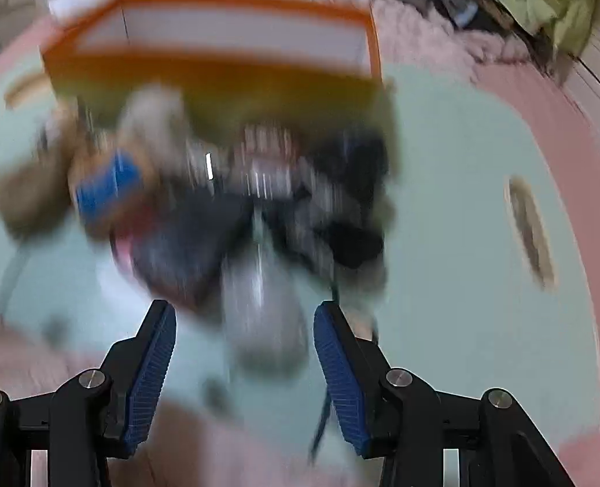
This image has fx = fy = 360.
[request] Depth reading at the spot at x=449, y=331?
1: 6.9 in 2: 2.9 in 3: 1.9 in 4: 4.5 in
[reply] 1
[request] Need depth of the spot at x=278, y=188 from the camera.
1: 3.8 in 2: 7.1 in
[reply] 2
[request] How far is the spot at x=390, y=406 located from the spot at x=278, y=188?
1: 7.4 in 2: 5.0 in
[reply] 2
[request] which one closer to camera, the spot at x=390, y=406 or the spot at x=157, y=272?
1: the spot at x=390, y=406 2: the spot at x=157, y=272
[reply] 1
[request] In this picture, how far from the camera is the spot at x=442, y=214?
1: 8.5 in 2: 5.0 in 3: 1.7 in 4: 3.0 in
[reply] 1
